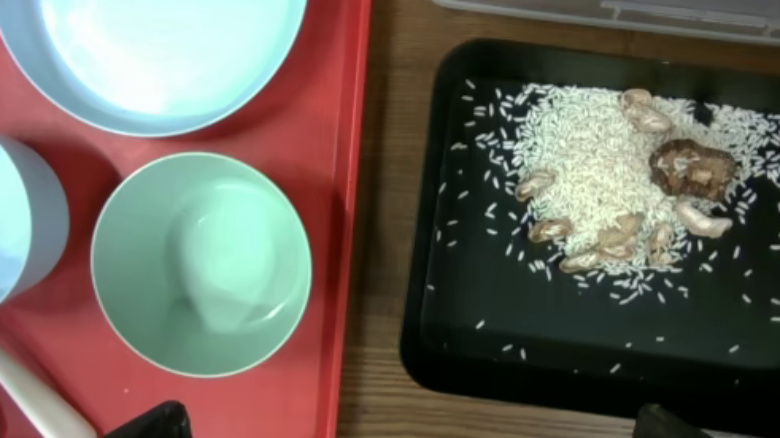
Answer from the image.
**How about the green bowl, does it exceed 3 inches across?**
Yes

